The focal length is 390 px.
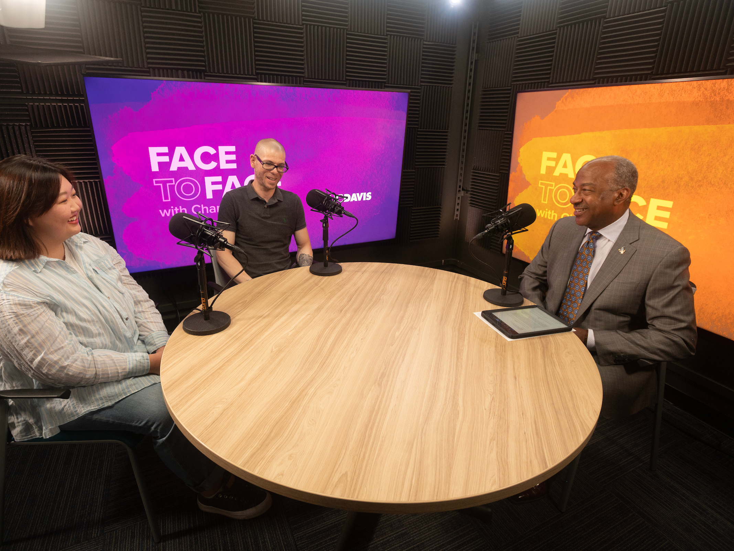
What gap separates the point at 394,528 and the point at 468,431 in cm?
103

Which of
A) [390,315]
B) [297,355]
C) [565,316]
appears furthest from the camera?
[565,316]

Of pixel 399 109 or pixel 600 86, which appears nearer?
pixel 600 86

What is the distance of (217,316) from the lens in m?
1.62

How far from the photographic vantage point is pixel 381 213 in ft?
13.3

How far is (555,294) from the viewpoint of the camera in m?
2.11

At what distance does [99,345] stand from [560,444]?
66.4 inches

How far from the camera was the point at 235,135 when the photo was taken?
310 cm

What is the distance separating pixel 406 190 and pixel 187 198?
2.24 meters

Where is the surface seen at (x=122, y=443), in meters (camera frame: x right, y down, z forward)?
(-0.96, 0.66, 1.50)

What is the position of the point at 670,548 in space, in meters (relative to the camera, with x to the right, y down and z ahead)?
(1.34, 1.20, 1.74)

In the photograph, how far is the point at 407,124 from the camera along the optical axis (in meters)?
4.02

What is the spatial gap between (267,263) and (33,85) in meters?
1.99

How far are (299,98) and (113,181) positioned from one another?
1601 millimetres

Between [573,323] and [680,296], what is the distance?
43 centimetres

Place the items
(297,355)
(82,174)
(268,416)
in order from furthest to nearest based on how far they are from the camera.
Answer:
(82,174) → (297,355) → (268,416)

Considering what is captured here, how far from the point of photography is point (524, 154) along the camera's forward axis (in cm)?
371

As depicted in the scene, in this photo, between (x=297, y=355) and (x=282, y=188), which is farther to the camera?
(x=282, y=188)

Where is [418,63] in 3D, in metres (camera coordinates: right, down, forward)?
(0.51, -2.14, 3.93)

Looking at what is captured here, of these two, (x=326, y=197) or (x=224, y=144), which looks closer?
(x=326, y=197)

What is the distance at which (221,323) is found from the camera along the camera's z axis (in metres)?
1.56

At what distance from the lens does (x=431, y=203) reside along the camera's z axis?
4.49 metres

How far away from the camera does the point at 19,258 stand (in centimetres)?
140
